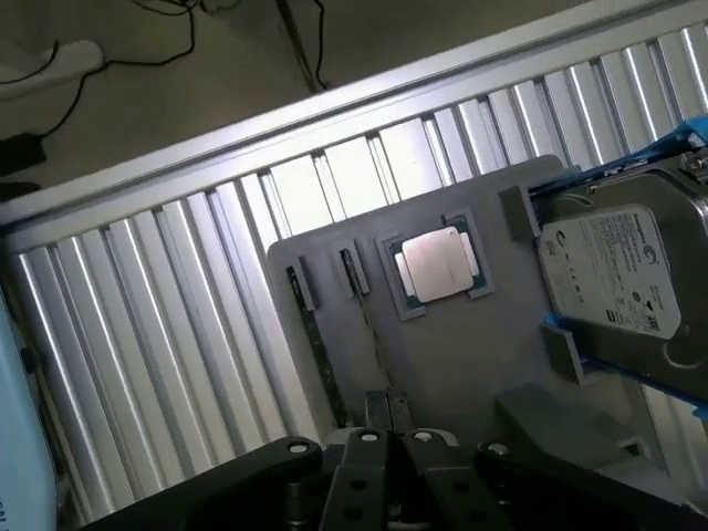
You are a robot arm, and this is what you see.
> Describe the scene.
A black gripper reaches over a grey fixture plate on a ribbed metal table. The plate holds a silver processor chip and a thin dark-green strip, with a hard drive in a blue-edged holder on the right. Black cables lie in the background beyond the table, and a light-blue object is at the left edge.
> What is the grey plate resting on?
The grey plate is resting on a ribbed metal surface.
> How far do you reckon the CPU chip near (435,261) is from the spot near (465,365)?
3.0in.
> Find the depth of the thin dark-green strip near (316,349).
11.6in.
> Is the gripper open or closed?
The gripper looks closed, with its fingers together at the bottom of the view.
